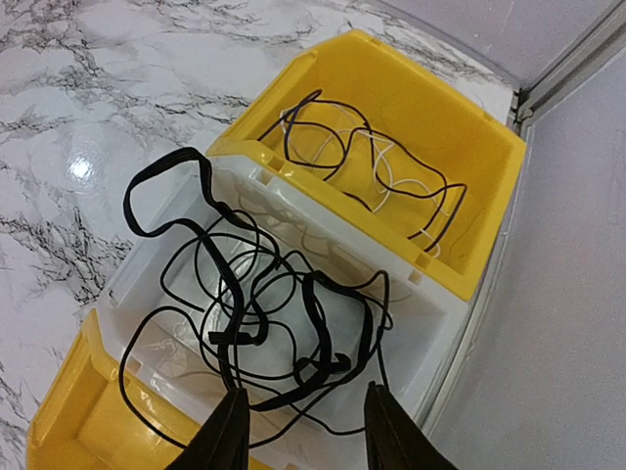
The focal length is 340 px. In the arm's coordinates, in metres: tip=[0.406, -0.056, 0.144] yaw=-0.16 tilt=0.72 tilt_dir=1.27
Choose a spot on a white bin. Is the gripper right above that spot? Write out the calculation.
White bin: pixel (435, 328)
Where the gripper would land: (283, 358)
Offset right in the picture ≈ 0.071 m
Offset up in the picture ≈ 0.020 m
Picture right, in the arm's axes = (cos(yaw), sin(yaw)) = (cos(-0.16), sin(-0.16)) = (0.987, -0.159)
Picture up, in the arm's axes = (-sin(yaw), cos(yaw)) = (0.159, 0.987)
Move = offset right × picture right + offset up × picture up = 0.071 × (0.987, -0.159) + 0.020 × (0.159, 0.987) = (0.073, 0.008) m
New position = tip + move = (0.406, -0.056) + (0.073, 0.008) = (0.479, -0.048) m
Length of the move = √(0.073² + 0.008²) = 0.073 m
Lined up (within 0.02 m)? 0.073 ≥ 0.02, so no
